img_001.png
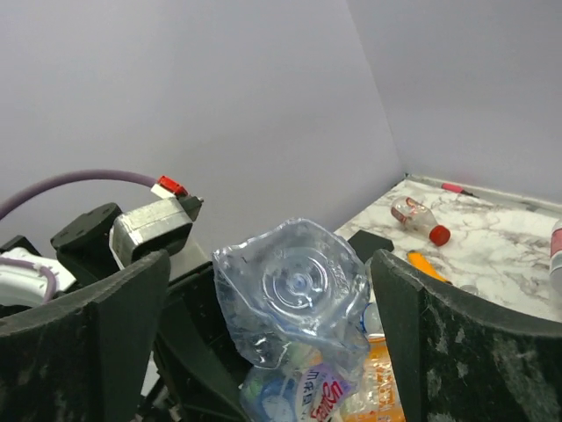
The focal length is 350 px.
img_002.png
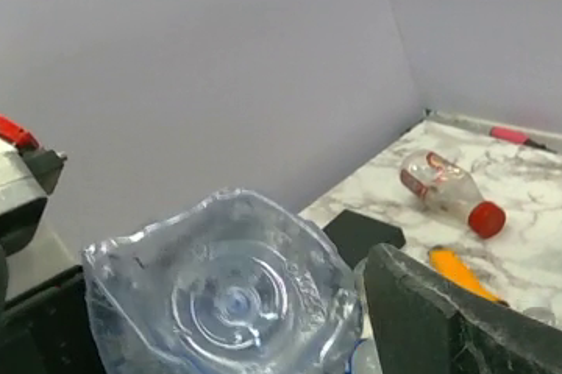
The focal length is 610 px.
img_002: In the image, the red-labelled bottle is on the right.
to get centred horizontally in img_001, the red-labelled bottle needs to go left.
